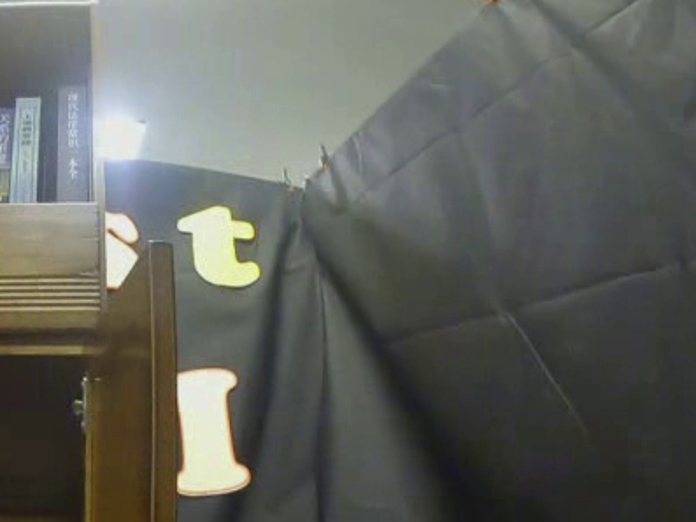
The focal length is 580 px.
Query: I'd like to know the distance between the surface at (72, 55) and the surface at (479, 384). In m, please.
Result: 0.821
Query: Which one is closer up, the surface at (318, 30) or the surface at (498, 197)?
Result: surface at (498, 197)
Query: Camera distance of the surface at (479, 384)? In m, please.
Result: 0.859
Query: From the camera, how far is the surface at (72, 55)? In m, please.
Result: 0.739
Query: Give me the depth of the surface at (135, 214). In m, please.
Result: 1.343
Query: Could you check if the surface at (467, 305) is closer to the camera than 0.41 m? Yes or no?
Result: no
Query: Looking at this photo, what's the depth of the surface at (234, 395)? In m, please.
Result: 1.174
